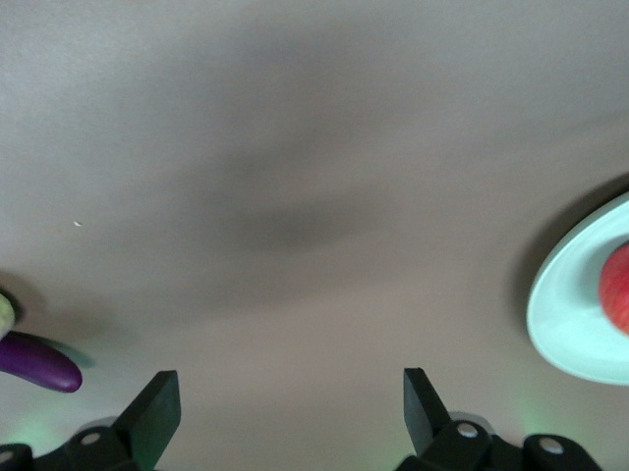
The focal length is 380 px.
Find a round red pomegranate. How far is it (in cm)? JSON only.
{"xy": [614, 274], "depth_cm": 27.0}
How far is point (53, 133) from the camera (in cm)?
28.9
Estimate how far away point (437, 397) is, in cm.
12.3
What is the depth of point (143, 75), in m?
0.257
